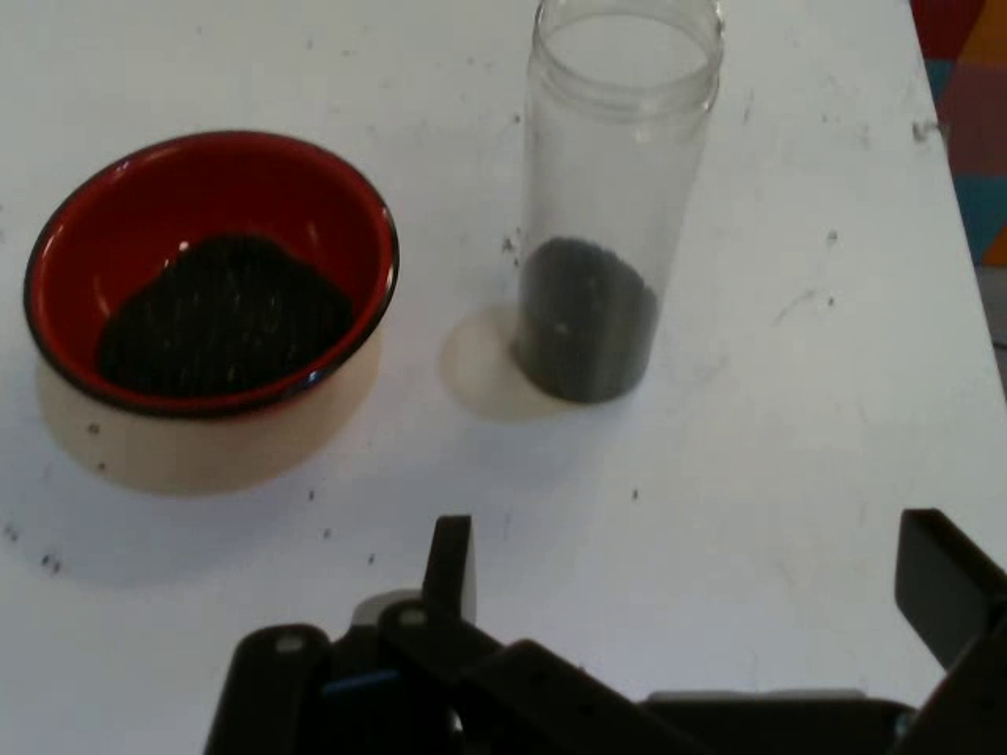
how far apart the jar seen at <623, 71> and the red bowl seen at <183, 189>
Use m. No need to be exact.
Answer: 0.23 m.
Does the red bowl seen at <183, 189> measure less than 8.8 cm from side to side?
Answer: No.
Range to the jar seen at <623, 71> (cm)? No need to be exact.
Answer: 31 cm.
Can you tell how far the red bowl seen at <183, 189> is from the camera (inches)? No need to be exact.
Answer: 18 in.
